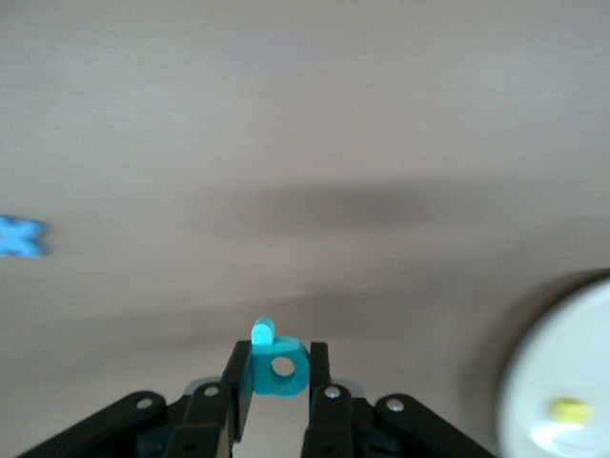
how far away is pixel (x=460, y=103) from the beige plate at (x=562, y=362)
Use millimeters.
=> Just about 201 mm.
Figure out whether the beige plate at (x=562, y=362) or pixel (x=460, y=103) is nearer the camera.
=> Looks like pixel (x=460, y=103).
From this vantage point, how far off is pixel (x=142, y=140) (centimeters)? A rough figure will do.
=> The camera is 22 cm from pixel (x=142, y=140).
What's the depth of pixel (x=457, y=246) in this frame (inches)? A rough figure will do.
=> Around 10 in.
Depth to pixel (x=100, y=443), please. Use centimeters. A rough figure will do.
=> 9 cm.
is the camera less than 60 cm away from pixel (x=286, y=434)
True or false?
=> True.
